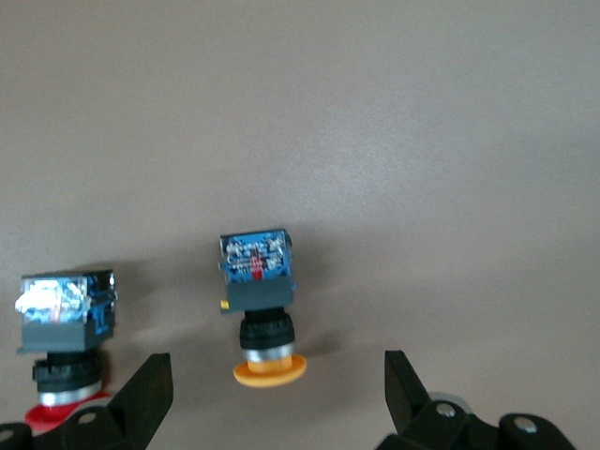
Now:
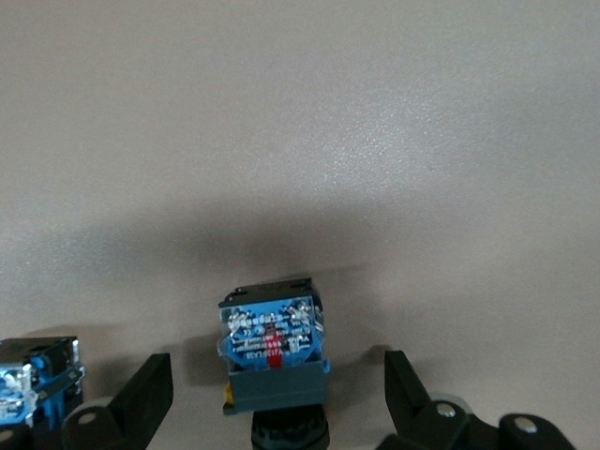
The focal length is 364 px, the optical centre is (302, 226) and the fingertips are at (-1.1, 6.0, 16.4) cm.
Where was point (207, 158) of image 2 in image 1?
[215, 143]
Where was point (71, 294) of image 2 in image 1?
[110, 238]
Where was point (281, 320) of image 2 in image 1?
[262, 247]
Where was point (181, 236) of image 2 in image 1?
[195, 195]
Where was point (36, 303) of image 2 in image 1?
[84, 244]
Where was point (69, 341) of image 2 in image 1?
[108, 272]
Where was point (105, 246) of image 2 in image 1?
[137, 203]
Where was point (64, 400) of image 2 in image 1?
[104, 313]
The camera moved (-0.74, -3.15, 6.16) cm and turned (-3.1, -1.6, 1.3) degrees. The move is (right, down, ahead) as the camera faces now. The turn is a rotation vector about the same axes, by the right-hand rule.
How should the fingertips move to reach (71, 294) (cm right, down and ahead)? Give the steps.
Same point in image 1: (110, 238)
Lens distortion: small
With the camera's turn undone = (110, 238) rotated by (3.1, 1.6, -1.3) degrees = (123, 222)
Parallax in y = 222 - 294 = -72 px
Pixels from centre = 222 - 226 = -4 px
Depth = (focal length · move down - pixels from centre · move ahead) / parallax = (364 · (-3.15) - (-4) · 6.16) / (-72) = (-1146.6 - (-24.64)) / (-72) = -1121.96 / (-72) = 15.6 cm
Right of the camera ≈ -10.0 cm
Down from the camera ≈ 3.0 cm
From the fingertips = (right, down, depth) - fingertips = (-10.0, 3.0, 15.6) - (-1.1, 6.0, 16.4) = (-8.9, -3.0, -0.8) cm
Between the fingers? no
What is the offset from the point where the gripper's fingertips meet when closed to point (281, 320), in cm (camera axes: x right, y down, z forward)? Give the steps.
Same point in image 1: (262, 247)
Lens distortion: small
With the camera's turn undone = (262, 247) rotated by (3.1, 1.6, -1.3) degrees = (273, 228)
Parallax in y = 228 - 320 = -92 px
Pixels from centre = 228 - 226 = 2 px
Depth = (focal length · move down - pixels from centre · move ahead) / parallax = (364 · (-3.15) - 2 · 6.16) / (-92) = (-1146.6 - 12.32) / (-92) = -1158.92 / (-92) = 12.6 cm
Right of the camera = (x - centre x) · depth / focal length = (281 - 302) · 12.6 / 364 = -0.7 cm
Down from the camera = (y - centre y) · depth / focal length = (320 - 226) · 12.6 / 364 = 3.3 cm
From the fingertips = (right, down, depth) - fingertips = (-0.7, 3.3, 12.6) - (-1.1, 6.0, 16.4) = (0.4, -2.7, -3.8) cm
Between the fingers? no
